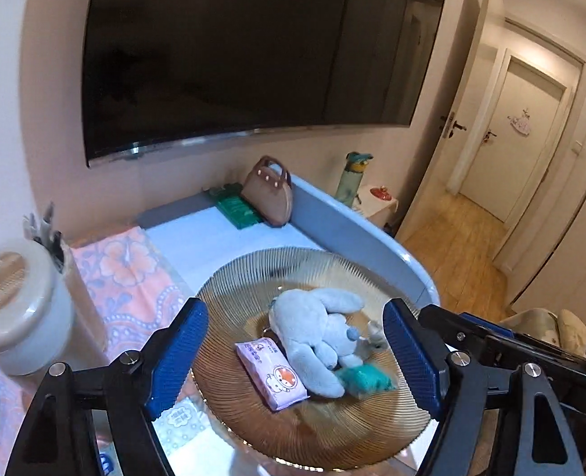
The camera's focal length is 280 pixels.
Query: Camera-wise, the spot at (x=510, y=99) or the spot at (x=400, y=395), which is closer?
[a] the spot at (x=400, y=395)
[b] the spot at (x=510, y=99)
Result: a
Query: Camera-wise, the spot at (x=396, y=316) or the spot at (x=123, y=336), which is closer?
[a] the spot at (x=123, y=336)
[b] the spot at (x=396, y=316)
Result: b
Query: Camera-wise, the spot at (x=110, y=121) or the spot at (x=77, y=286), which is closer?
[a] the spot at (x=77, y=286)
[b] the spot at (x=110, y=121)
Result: a
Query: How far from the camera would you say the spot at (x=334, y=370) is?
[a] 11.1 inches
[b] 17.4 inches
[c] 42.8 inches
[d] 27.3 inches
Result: a
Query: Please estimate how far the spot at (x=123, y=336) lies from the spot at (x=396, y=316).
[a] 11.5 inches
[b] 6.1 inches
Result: a
